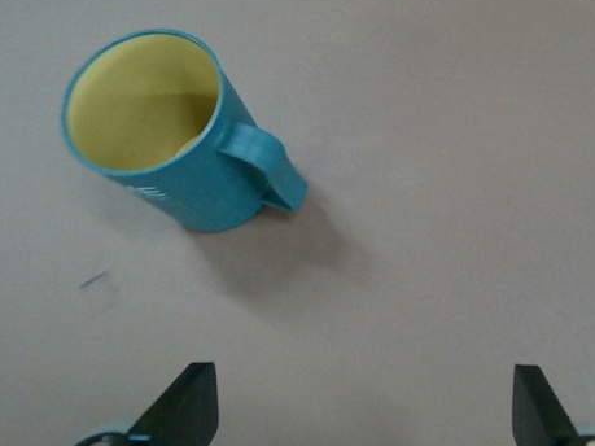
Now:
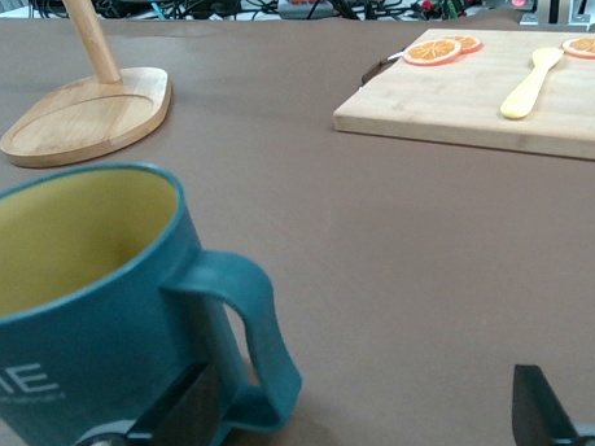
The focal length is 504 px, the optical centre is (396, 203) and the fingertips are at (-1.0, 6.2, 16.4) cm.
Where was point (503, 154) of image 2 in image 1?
out of view
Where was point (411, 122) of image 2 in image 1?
out of view
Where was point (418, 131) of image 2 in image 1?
out of view
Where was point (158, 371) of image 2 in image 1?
[219, 187]
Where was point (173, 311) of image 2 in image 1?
[223, 160]
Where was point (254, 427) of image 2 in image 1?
[277, 206]
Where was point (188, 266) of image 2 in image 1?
[229, 135]
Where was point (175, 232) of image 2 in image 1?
[220, 114]
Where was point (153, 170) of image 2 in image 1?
[201, 43]
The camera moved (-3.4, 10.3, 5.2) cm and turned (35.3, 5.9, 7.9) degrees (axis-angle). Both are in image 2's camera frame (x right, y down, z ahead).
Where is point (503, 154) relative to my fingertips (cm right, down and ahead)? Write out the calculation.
Match in image 1: out of view, so can't triangulate
Depth by eye ≈ 36.4 cm
Right of the camera = (x − centre x) × depth ÷ focal length = (503 − 396) × 36.4 ÷ 504 = 7.7 cm
Down from the camera = (y − centre y) × depth ÷ focal length = (154 − 203) × 36.4 ÷ 504 = -3.5 cm
From the fingertips = (right, down, depth) − fingertips = (7.7, -3.5, 36.4) − (-1.0, 6.2, 16.4) = (8.7, -9.7, 20.0) cm
Would the fingertips close on that exact spot? no
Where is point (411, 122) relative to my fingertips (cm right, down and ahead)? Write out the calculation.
Match in image 1: out of view, so can't triangulate
Depth by eye ≈ 38.7 cm
Right of the camera = (x − centre x) × depth ÷ focal length = (411 − 396) × 38.7 ÷ 504 = 1.2 cm
Down from the camera = (y − centre y) × depth ÷ focal length = (122 − 203) × 38.7 ÷ 504 = -6.2 cm
From the fingertips = (right, down, depth) − fingertips = (1.2, -6.2, 38.7) − (-1.0, 6.2, 16.4) = (2.2, -12.4, 22.3) cm
Would the fingertips close on that exact spot? no
